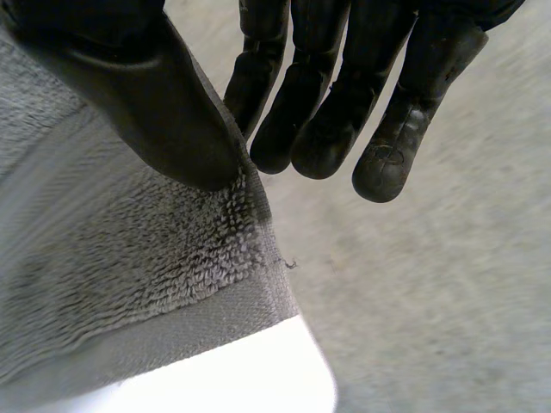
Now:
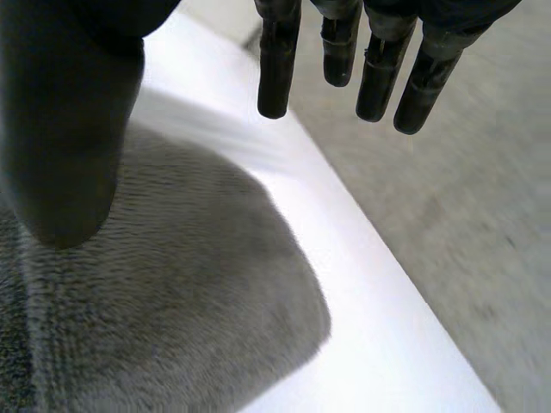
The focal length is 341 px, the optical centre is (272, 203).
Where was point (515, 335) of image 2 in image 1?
[282, 196]
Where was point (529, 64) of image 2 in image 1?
out of view
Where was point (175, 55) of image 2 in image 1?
out of view
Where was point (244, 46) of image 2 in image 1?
out of view
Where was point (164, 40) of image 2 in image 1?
out of view
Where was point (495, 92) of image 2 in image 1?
out of view
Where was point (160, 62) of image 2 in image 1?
out of view
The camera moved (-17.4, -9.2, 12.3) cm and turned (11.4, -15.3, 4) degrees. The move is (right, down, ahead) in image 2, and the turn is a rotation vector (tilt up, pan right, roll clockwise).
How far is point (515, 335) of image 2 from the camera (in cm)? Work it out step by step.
In image 1: (282, 196)
Lens distortion: small
Without the rotation = (282, 196) rotated by (-11.4, 15.3, -4) degrees = (379, 262)
Disparity in x = 379 - 515 = -136 px
Pixels from centre = 379 - 272 = 107 px
Depth = (focal length * move right - pixels from centre * move ahead) / disparity = (341 * (-17.4) - 107 * 12.3) / (-136) = (-5933.4 - 1316.1) / (-136) = -7249.5 / (-136) = 53.3 cm
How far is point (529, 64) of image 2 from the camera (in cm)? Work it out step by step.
In image 1: out of view, so can't triangulate
Depth ~ 52.2 cm
